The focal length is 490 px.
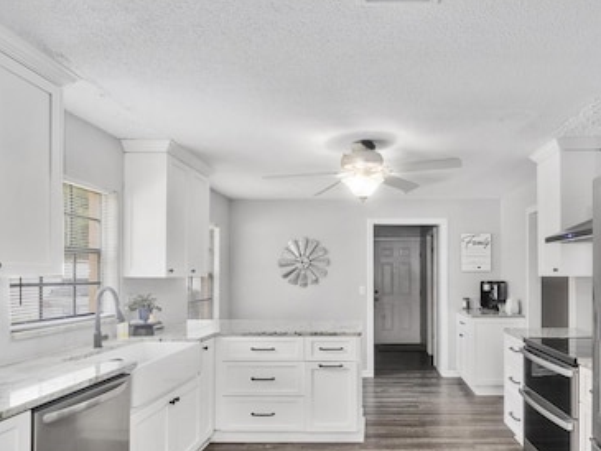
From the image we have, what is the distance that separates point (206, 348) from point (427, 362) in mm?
4318

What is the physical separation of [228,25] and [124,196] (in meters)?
2.20

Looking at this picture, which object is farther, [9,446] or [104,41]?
[104,41]

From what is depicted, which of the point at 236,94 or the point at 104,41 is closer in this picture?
the point at 104,41

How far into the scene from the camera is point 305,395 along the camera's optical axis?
12.3 feet

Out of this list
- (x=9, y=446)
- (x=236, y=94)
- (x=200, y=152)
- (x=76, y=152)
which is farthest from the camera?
(x=200, y=152)

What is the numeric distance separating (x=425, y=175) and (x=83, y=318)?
3256 millimetres

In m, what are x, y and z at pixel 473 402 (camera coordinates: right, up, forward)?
(1.80, -1.84, 4.71)

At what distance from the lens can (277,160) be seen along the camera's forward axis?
14.1ft

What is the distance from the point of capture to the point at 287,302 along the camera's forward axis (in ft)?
21.2

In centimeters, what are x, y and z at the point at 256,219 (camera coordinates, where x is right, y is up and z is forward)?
(-55, 5, 661)

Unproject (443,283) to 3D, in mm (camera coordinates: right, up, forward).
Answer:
(1892, -771, 6138)

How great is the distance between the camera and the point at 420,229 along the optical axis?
8.41 metres

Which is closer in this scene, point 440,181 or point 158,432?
point 158,432

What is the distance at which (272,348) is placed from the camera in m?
3.83

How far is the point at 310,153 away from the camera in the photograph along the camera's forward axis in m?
4.02

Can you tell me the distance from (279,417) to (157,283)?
151 centimetres

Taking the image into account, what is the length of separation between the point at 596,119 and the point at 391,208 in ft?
11.5

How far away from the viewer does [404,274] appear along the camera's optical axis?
860cm

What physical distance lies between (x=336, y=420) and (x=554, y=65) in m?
2.87

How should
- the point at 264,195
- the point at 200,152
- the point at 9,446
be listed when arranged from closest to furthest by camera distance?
the point at 9,446
the point at 200,152
the point at 264,195

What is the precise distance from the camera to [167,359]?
300cm

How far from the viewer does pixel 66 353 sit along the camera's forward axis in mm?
2955
